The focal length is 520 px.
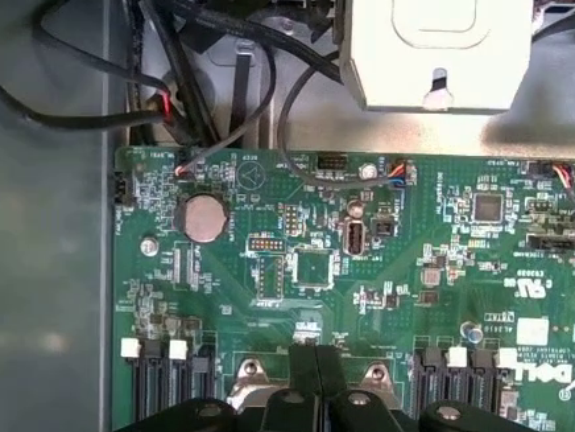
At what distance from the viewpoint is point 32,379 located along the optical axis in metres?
0.16

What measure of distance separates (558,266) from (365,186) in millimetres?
89

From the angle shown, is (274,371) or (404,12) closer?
(404,12)

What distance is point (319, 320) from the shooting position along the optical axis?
8.98 inches

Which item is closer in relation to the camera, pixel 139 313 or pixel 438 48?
pixel 438 48

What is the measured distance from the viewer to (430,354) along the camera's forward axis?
0.21 meters

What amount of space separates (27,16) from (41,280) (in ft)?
0.27

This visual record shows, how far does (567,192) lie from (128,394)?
20.3cm

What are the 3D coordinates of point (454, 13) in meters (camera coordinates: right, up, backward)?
(0.044, 0.054, -0.138)

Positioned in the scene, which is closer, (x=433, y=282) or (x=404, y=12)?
(x=404, y=12)

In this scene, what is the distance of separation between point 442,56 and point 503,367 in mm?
135

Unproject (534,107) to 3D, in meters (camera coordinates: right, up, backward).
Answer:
(0.110, 0.048, -0.234)

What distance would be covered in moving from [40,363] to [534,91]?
228 millimetres

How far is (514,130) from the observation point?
23.5 centimetres

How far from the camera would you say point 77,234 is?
19.5 cm

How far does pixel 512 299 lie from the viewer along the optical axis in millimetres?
226

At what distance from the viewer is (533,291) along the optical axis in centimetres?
22.6

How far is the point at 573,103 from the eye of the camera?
23.4 cm

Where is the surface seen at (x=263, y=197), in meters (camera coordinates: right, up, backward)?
(-0.011, 0.008, -0.225)

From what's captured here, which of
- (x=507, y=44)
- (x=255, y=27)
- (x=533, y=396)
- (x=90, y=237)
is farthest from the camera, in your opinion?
(x=533, y=396)

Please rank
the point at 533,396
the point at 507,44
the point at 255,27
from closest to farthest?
1. the point at 507,44
2. the point at 255,27
3. the point at 533,396

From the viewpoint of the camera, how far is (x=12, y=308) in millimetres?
150

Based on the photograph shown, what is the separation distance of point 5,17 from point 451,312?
198mm
